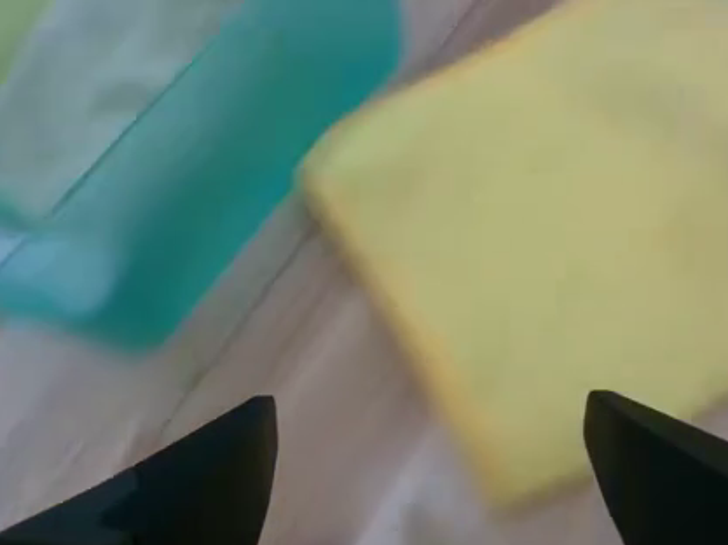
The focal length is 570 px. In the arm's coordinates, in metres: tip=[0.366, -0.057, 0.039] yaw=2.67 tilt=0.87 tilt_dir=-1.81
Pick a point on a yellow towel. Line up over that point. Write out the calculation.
Yellow towel: at (624, 210)
Where the gripper would land: (462, 479)
Gap right in the image: about 0.055 m
Gap up in the image: about 0.076 m
Image right, in the arm's axes = (cos(yaw), sin(yaw)) = (cos(2.67), sin(2.67)) = (-0.891, 0.454)
Image up, in the arm's axes = (-sin(yaw), cos(yaw)) = (-0.454, -0.891)
Move = gap right * image right + gap up * image up = 0.055 * (-0.891, 0.454) + 0.076 * (-0.454, -0.891) = (-0.084, -0.043) m
Target = tip + move = (0.366, -0.057) + (-0.084, -0.043) = (0.282, -0.100) m
Length of the move = sqrt((-0.084)^2 + (-0.043)^2) = 0.094 m
Lined up before the move (within 0.02 m)? 0.094 >= 0.02, so no
